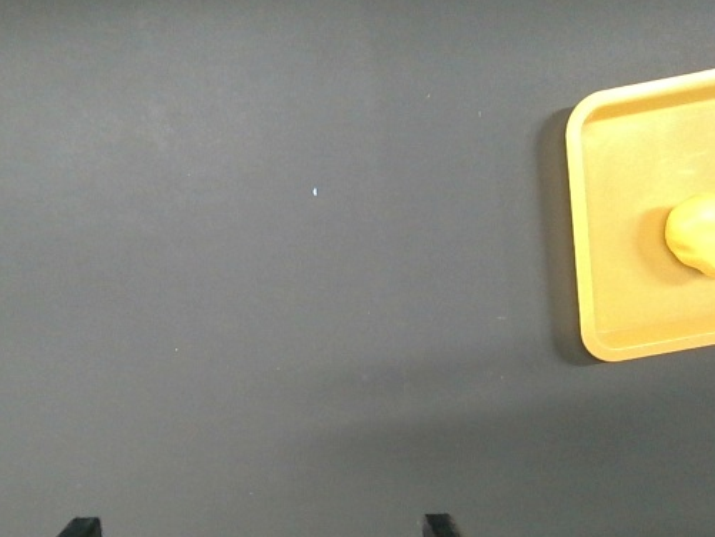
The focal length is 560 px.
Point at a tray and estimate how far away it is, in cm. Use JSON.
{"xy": [638, 302], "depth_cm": 57.5}
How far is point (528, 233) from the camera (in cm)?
56.4
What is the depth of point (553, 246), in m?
0.567
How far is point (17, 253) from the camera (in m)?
0.568
